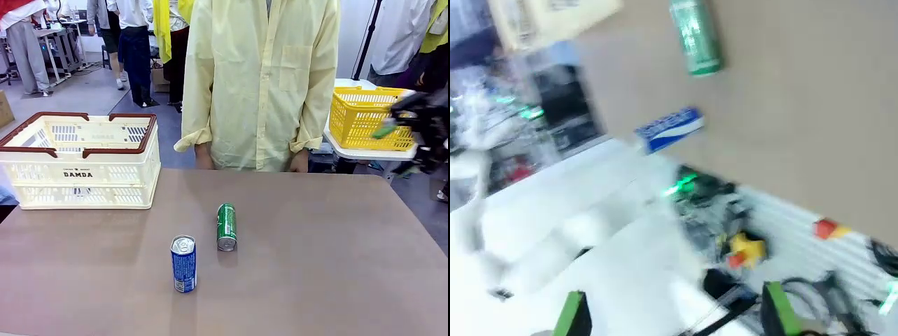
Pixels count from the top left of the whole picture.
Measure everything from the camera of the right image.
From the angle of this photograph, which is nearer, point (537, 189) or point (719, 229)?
point (719, 229)

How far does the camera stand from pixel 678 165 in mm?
1015

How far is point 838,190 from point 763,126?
15.1 cm

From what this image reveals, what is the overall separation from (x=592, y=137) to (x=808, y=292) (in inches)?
128.73

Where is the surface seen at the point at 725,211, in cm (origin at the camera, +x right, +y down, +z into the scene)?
(14.7, 12.3, 90.7)

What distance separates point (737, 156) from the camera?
1.888ft

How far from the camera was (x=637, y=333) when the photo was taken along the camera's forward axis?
2.446 m

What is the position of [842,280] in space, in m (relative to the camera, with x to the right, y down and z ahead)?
(0.378, 0.238, 0.620)

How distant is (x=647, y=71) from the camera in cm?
68.9

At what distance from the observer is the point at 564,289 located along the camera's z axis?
198.7 centimetres

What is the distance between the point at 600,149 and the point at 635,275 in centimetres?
99.4

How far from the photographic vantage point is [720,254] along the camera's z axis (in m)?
0.973

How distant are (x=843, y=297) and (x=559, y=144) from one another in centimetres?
335.7

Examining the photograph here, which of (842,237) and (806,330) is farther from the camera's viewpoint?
(842,237)

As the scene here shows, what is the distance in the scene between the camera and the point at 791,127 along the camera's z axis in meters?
0.445

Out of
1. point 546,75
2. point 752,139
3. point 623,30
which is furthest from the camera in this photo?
point 546,75

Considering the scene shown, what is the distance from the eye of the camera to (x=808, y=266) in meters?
0.712
